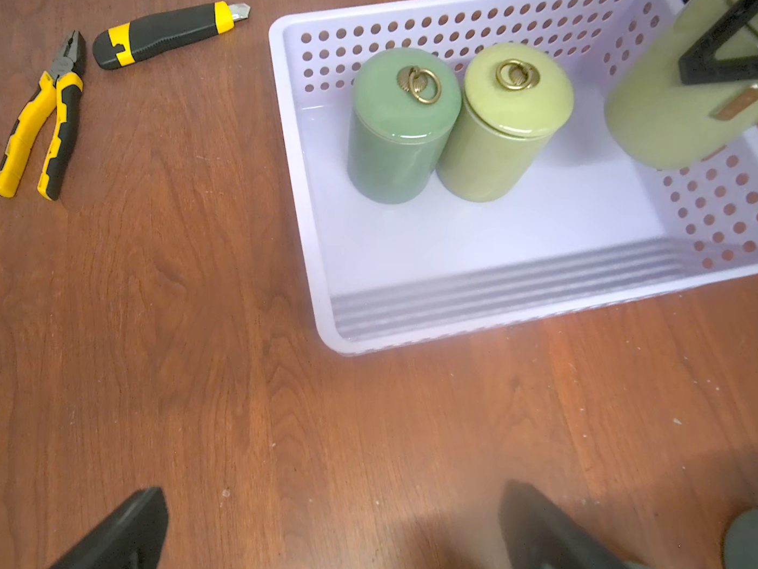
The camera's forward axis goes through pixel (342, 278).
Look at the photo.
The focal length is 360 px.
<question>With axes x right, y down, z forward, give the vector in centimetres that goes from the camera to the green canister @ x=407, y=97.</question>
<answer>(5.0, -12.8, 25.5)</answer>
